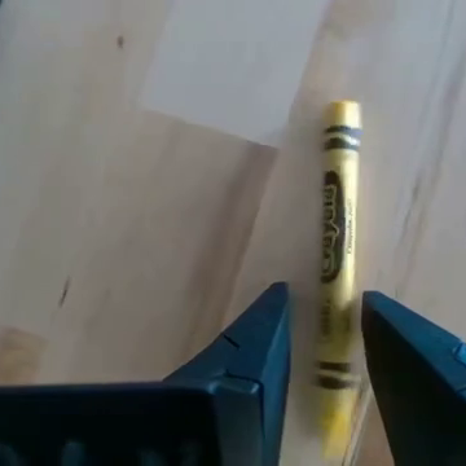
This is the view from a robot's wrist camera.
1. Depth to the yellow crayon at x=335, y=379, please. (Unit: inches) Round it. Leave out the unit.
4
